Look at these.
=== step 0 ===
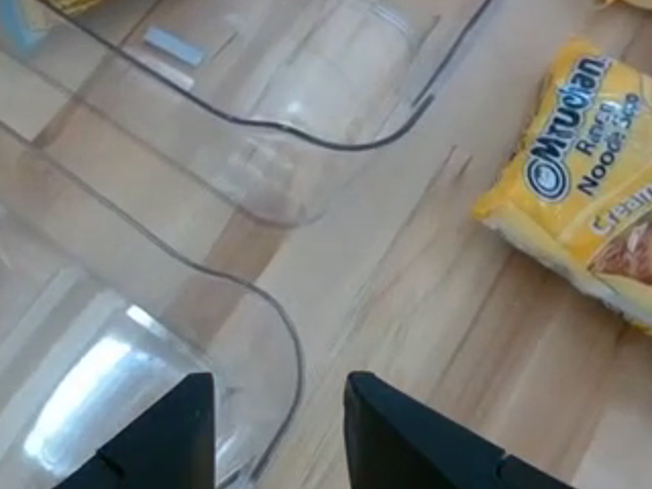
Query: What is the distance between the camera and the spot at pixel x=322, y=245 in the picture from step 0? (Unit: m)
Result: 0.333
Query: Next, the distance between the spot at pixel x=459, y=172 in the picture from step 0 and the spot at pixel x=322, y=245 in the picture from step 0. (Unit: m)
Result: 0.087
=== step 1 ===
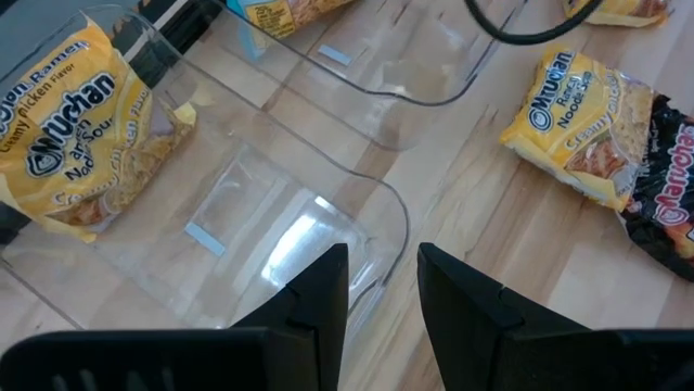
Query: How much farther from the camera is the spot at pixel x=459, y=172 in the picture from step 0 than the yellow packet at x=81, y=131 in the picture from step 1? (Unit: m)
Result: 0.143
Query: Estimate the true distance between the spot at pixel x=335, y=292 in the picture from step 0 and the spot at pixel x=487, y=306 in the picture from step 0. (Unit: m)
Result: 0.077
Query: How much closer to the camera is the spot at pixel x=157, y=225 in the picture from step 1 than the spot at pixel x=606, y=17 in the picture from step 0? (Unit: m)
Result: 0.128
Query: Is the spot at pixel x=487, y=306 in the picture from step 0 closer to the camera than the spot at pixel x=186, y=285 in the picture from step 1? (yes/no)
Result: No
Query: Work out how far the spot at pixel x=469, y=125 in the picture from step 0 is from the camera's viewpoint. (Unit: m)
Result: 0.377
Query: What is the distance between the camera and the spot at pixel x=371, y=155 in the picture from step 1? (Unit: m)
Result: 0.322
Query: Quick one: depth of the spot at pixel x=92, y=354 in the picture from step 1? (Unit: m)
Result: 0.035
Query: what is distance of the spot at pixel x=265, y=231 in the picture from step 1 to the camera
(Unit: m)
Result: 0.300
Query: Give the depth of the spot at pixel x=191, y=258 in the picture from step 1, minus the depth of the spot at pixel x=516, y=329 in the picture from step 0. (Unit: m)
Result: -0.052
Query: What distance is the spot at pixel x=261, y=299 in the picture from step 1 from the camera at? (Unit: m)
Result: 0.285
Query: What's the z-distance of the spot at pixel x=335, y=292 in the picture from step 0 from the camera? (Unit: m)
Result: 0.326
